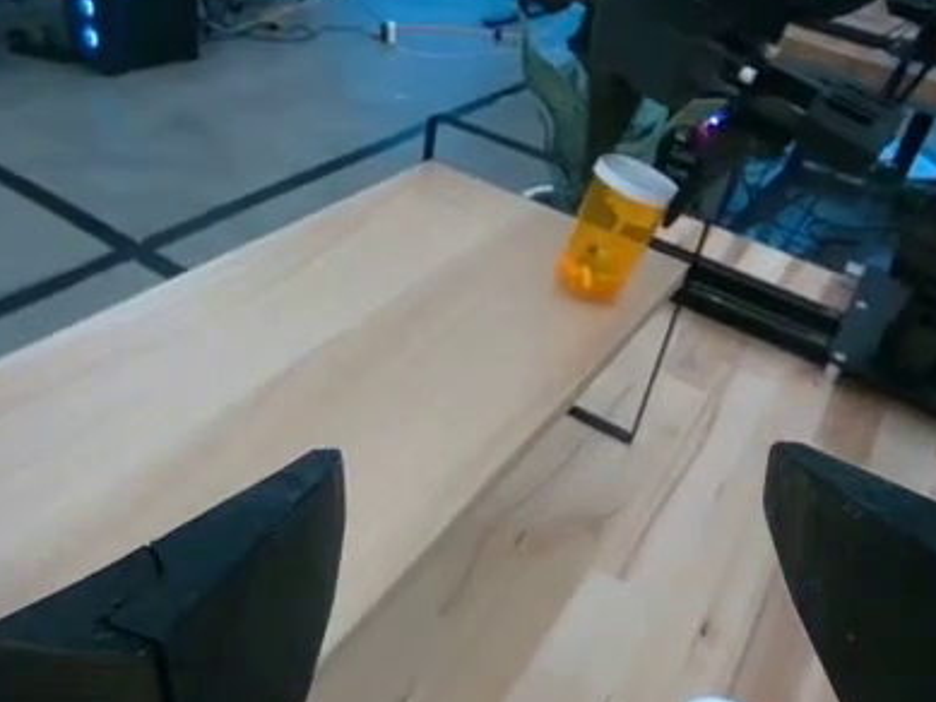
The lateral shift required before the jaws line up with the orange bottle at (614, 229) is 5.5 cm to the right.
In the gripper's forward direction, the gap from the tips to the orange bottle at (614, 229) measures 29.8 cm.
